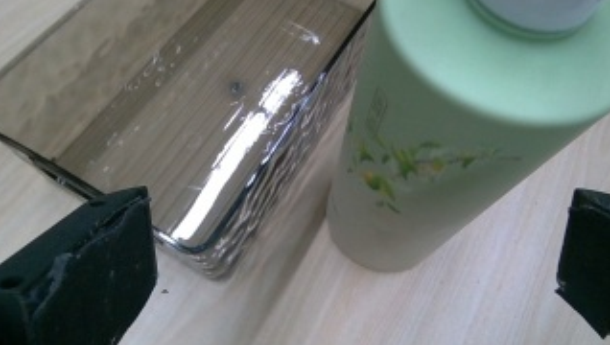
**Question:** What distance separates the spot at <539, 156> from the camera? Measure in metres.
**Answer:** 0.120 metres

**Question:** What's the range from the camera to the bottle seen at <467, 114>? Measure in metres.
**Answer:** 0.110 metres

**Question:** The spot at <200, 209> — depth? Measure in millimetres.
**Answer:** 282 millimetres

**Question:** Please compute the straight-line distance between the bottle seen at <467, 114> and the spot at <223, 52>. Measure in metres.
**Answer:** 0.267 metres

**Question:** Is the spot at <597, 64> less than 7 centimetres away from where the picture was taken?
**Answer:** no

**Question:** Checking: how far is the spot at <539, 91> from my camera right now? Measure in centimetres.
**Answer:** 10.5 centimetres

